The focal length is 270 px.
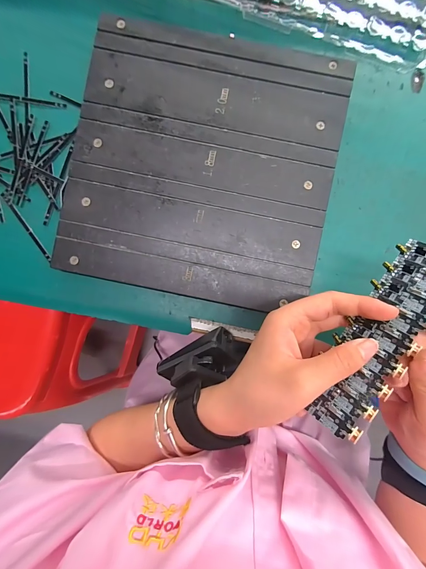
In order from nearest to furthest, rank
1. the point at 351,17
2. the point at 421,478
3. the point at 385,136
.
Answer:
the point at 421,478 → the point at 351,17 → the point at 385,136

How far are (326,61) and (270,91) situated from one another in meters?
0.055

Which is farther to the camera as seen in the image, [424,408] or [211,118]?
[211,118]

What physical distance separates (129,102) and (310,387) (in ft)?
0.894

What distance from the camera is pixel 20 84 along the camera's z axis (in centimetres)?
27.1

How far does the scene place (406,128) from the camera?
0.807 feet

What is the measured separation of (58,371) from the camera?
0.560 meters

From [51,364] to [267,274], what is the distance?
491 mm

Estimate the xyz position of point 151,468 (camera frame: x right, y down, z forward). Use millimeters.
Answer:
(-45, 137, 200)

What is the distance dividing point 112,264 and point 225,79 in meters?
0.190

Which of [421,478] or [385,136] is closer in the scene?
[421,478]

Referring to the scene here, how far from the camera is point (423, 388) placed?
0.158 metres

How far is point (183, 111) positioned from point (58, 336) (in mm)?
471

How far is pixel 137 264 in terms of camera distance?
0.245m

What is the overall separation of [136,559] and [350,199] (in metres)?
0.304

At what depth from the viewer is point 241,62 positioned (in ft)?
0.804

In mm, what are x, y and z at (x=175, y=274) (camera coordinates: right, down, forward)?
(-31, -8, 241)

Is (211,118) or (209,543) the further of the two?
(211,118)

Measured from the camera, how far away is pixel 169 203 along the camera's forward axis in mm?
245

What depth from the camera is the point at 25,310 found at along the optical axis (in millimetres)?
519

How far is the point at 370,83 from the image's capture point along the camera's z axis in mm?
250

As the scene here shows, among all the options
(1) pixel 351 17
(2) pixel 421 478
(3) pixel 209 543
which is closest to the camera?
(3) pixel 209 543

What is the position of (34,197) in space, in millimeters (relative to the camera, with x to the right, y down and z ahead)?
(-164, -80, 267)
